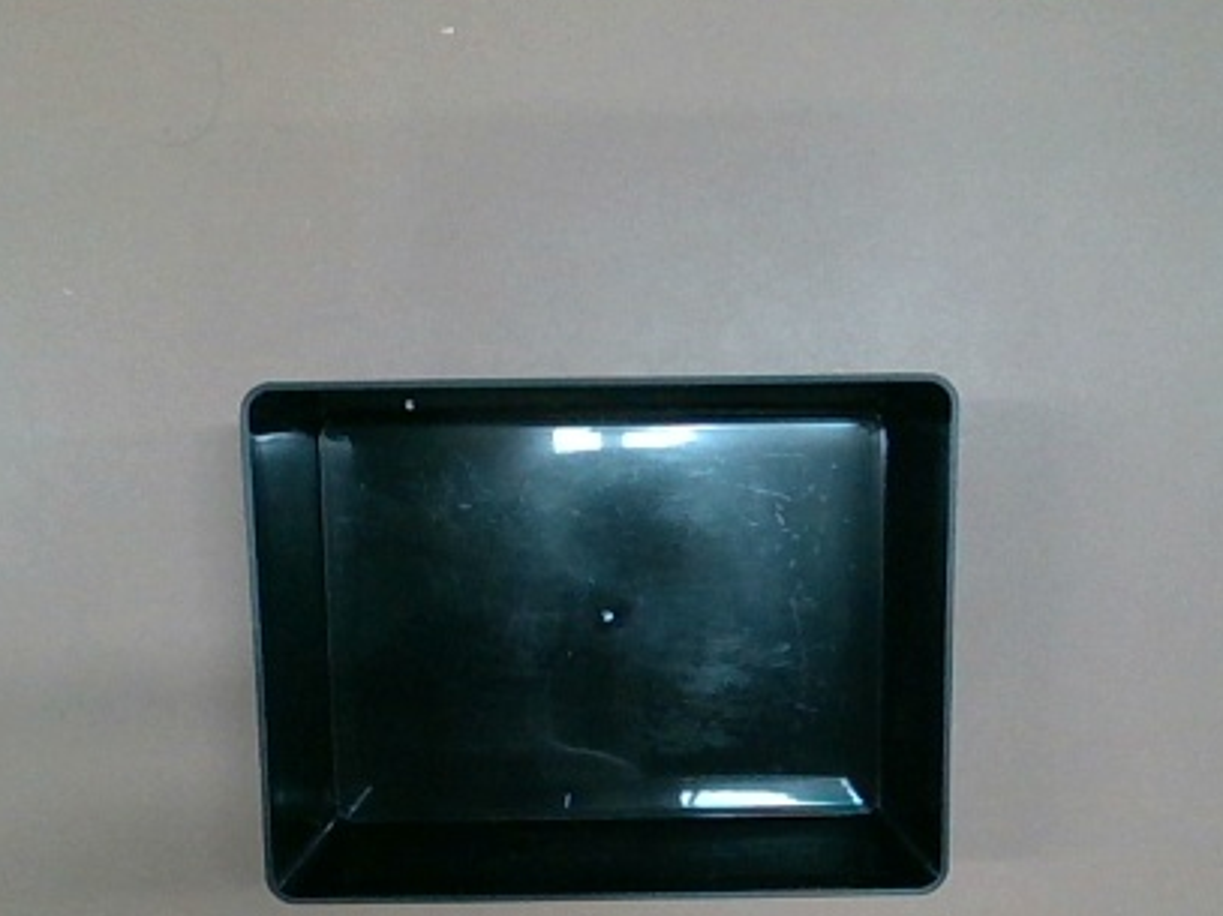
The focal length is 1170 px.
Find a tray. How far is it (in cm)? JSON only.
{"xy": [605, 641], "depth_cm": 63.5}
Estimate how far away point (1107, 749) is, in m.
0.64
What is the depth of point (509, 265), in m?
0.61
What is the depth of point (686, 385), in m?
0.54
